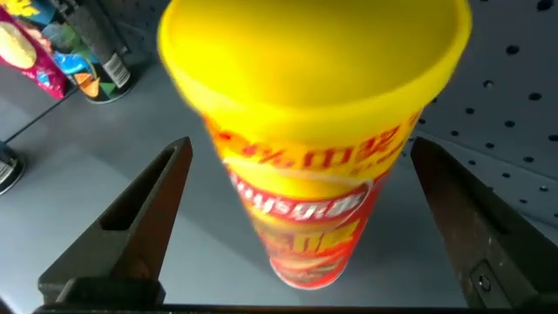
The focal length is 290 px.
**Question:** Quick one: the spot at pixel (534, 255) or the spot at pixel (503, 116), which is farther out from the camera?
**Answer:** The spot at pixel (503, 116).

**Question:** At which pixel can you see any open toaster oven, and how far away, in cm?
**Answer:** I can't spot any open toaster oven.

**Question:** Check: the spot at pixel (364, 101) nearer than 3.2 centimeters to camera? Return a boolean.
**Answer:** False

